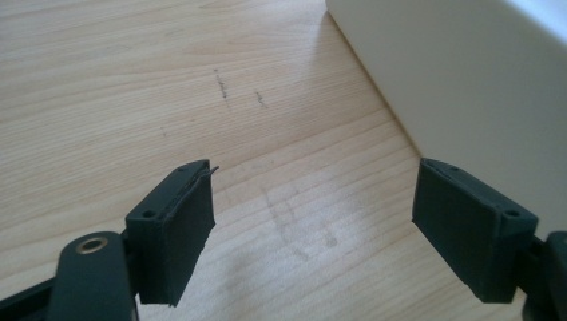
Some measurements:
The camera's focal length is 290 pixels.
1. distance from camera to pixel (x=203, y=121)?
0.181 metres
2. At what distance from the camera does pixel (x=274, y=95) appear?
0.194 metres
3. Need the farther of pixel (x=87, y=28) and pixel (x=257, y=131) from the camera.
Pixel (x=87, y=28)
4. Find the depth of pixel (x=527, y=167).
0.092 metres
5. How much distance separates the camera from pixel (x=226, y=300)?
0.128 metres
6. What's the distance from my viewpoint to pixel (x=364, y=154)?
0.171 metres
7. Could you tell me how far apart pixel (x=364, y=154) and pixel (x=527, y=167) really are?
0.085 metres
